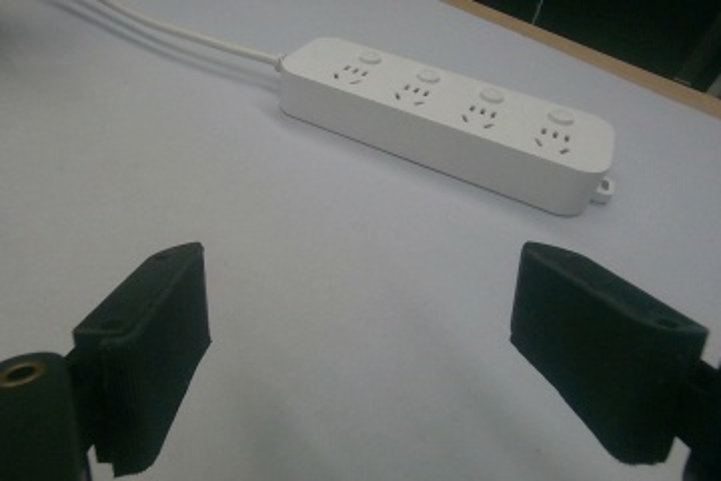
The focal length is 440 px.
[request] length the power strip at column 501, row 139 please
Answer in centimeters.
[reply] 19.0 cm.
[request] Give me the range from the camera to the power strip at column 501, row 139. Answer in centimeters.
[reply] 23.3 cm.
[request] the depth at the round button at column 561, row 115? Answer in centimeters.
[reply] 25.4 cm.
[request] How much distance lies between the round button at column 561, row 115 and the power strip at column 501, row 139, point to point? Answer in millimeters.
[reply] 53 mm.
